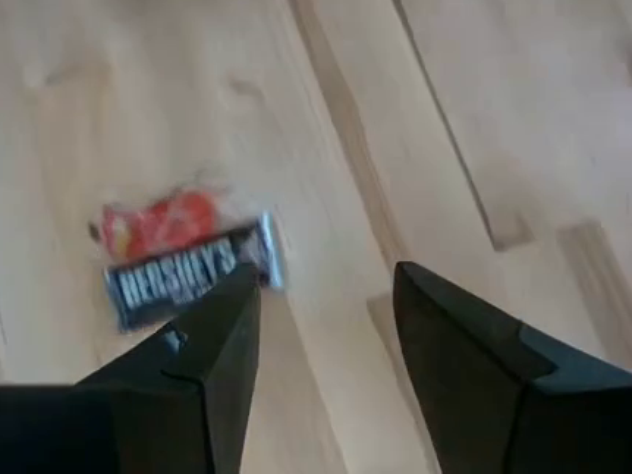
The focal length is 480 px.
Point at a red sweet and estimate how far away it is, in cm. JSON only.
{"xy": [179, 217], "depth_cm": 20.5}
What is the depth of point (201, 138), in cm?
21.4
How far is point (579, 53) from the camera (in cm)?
19.9
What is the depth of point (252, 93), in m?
0.214
